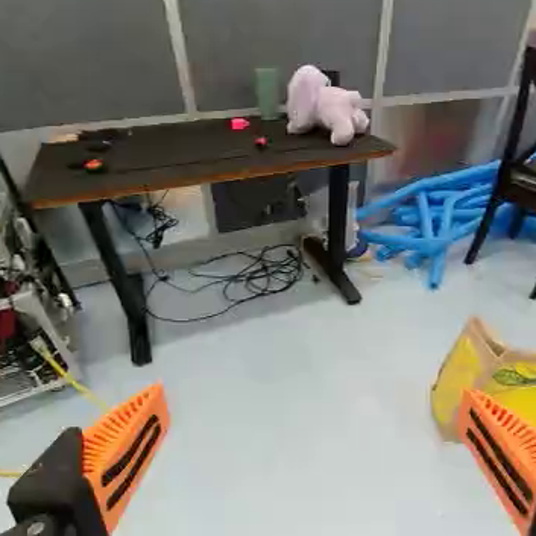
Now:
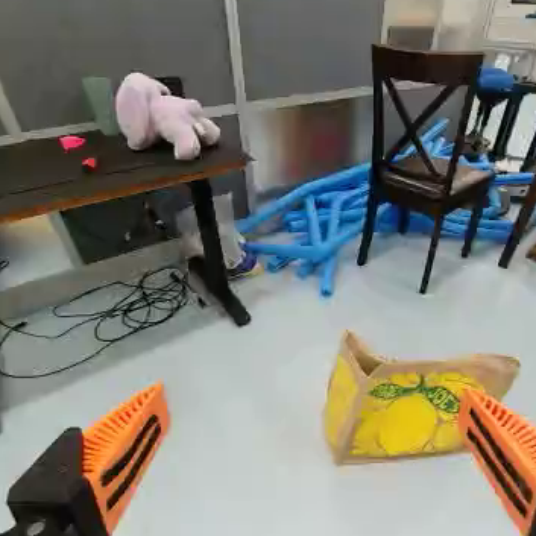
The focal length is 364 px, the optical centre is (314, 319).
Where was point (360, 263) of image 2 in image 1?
[468, 262]
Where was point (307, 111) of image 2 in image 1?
[432, 110]
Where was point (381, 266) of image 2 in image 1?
[490, 267]
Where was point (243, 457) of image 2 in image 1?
[355, 418]
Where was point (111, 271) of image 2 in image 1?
[238, 241]
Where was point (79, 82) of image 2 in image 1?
[252, 71]
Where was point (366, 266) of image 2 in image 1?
[474, 265]
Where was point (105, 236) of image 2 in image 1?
[248, 208]
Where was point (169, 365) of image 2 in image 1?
[287, 329]
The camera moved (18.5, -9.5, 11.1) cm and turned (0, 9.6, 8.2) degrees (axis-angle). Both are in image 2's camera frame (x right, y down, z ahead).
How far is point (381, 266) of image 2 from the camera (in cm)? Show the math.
Match in image 1: (490, 267)
Lens distortion: small
Corrected for the turn = (490, 267) rotated by (0, -9.6, -8.2) degrees = (412, 251)
Disparity in x = 412 - 381 = 31 px
Pixels from centre = 412 - 314 = 98 px
Depth = (focal length * move right - pixels from centre * move ahead) / disparity = (364 * 18.5 - 98 * 11.1) / 31 = (6734 - 1087.8) / 31 = 5646.2 / 31 = 182.1 cm
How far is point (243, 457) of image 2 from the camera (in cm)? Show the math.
Match in image 1: (355, 418)
Lens distortion: small
Corrected for the turn = (355, 418) rotated by (0, -9.6, -8.2) degrees = (308, 415)
Disparity in x = 308 - 243 = 65 px
Pixels from centre = 308 - 314 = -6 px
Depth = (focal length * move right - pixels from centre * move ahead) / disparity = (364 * 18.5 - (-6) * 11.1) / 65 = (6734 - (-66.6)) / 65 = 6800.6 / 65 = 104.6 cm
